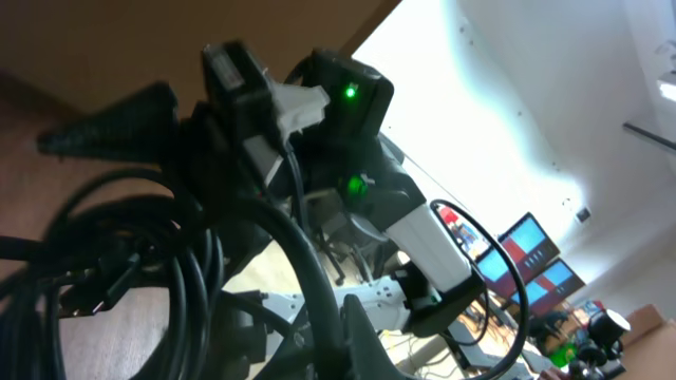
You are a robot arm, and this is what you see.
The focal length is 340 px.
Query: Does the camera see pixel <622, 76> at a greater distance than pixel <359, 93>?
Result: Yes
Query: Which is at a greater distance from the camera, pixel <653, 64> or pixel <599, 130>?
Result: Pixel <599, 130>
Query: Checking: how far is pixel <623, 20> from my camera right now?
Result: 2.70 meters
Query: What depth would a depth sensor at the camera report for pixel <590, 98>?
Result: 3.07 meters
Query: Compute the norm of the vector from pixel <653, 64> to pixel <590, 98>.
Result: 0.48 meters
